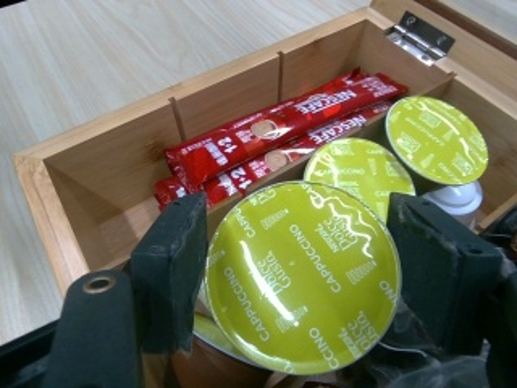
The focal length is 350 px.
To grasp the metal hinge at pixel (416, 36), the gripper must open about 0.020 m.
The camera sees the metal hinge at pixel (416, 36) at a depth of 0.215 m.
